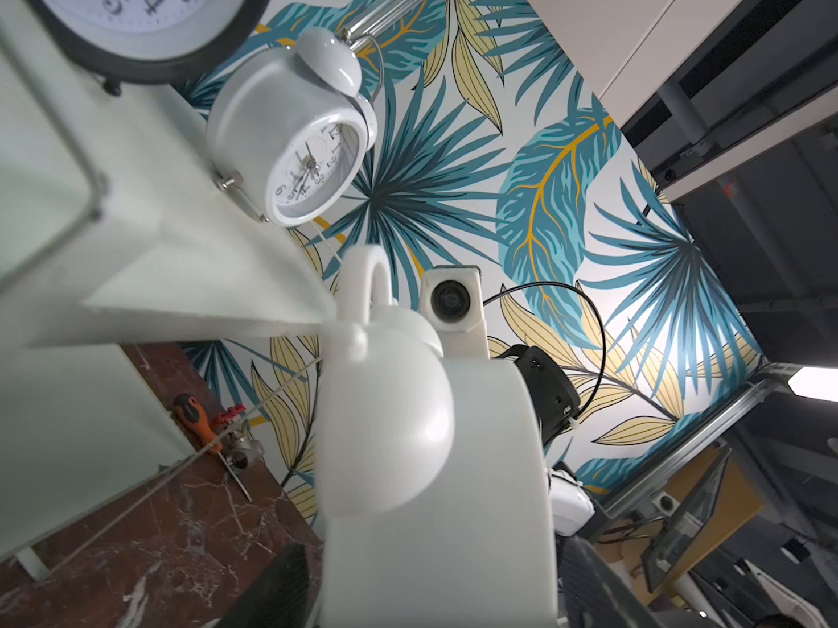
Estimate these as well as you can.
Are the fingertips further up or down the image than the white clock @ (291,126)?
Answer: down
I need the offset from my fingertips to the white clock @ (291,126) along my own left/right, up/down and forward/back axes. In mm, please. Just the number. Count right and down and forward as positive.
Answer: (-72, -91, 159)
